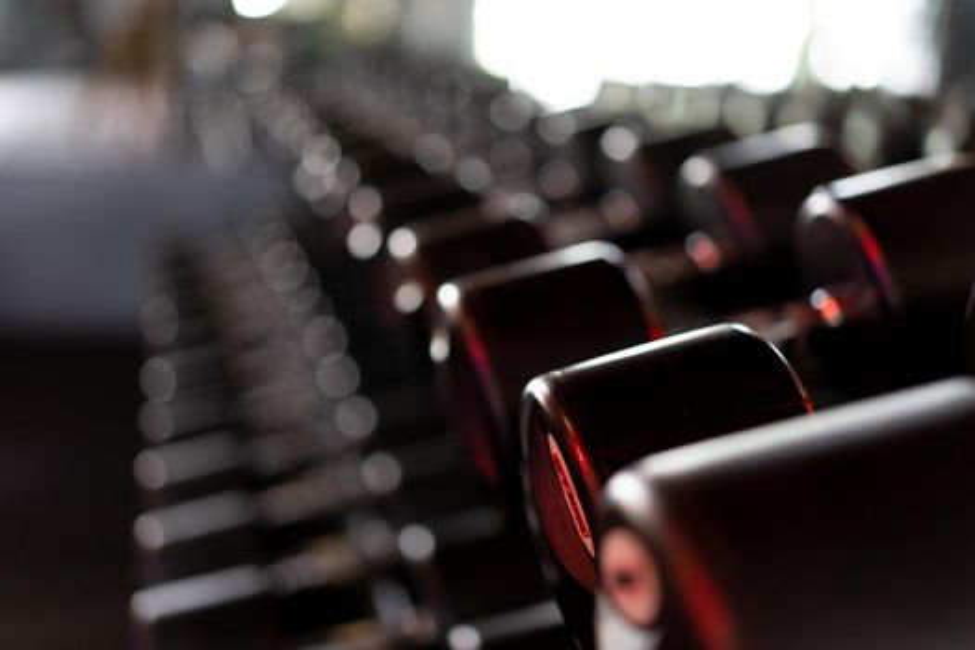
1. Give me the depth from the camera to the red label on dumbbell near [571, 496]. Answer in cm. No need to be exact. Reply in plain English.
The red label on dumbbell near [571, 496] appears at a camera distance of 110 centimetres.
